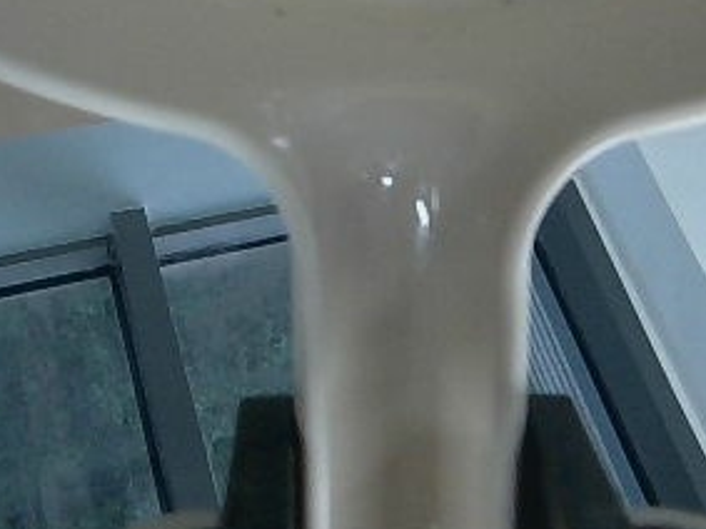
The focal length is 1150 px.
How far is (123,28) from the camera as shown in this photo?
159mm

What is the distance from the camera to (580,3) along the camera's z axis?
169mm

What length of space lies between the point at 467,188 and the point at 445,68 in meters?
0.021

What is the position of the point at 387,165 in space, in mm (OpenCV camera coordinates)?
(4, -13, 148)

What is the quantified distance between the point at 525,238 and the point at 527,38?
33 millimetres

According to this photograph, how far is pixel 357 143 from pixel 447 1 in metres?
0.035

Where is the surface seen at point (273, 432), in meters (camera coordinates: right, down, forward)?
(-0.010, 0.020, 0.140)

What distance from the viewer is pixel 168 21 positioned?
16.4cm

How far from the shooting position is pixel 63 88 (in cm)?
14.8

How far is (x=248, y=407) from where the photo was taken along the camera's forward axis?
147mm

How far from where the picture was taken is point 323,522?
144mm

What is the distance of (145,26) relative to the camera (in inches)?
6.35

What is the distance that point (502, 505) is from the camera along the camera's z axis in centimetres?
14.2

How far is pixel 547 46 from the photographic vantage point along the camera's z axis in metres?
0.162

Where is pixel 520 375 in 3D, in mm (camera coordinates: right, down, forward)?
(21, 14, 146)
